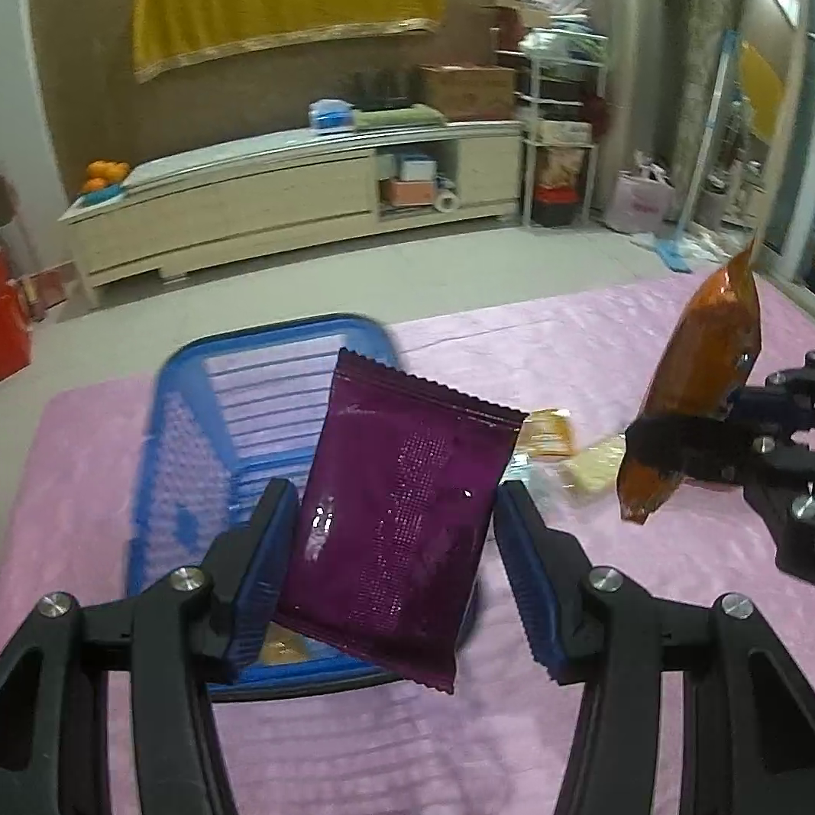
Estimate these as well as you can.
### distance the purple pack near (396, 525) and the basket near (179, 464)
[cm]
25.5 centimetres.

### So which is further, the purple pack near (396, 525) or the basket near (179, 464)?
The basket.

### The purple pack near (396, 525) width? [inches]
1.8 inches.

